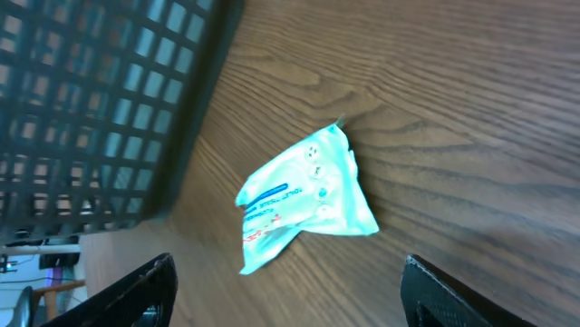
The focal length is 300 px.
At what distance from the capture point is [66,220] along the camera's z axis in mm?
298

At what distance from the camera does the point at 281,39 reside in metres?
0.297

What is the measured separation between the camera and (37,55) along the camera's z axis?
0.236m

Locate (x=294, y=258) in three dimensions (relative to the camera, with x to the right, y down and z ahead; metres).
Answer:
(0.005, 0.076, 0.234)

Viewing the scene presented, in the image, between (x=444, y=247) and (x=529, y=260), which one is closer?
(x=529, y=260)

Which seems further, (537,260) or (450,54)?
(450,54)

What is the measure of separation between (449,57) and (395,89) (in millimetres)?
36

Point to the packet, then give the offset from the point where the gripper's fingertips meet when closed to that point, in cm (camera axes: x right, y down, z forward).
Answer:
[304, 197], offset (1.2, -1.0, 11.3)

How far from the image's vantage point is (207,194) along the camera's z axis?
1.095ft

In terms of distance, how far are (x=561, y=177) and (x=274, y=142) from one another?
199 mm

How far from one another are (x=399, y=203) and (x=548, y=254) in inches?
2.89

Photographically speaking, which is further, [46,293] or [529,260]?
[46,293]

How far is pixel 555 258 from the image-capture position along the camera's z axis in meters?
0.133

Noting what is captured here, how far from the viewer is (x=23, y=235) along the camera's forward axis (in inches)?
10.98

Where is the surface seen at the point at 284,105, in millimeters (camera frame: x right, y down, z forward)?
(-3, -53, 276)

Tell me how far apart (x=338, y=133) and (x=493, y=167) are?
0.089 meters

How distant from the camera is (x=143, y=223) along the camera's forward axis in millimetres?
440

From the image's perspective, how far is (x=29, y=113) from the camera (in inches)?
9.65
